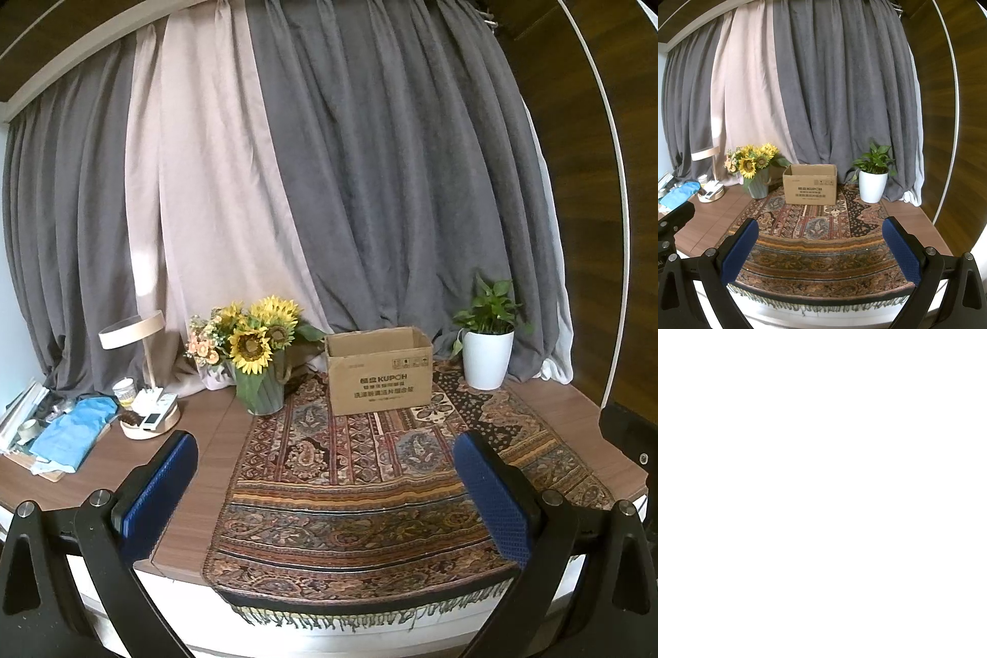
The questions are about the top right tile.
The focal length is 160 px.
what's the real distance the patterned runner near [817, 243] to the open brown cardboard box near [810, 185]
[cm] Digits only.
26

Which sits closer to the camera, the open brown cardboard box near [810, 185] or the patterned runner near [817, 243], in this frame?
patterned runner

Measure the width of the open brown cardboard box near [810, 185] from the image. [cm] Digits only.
23

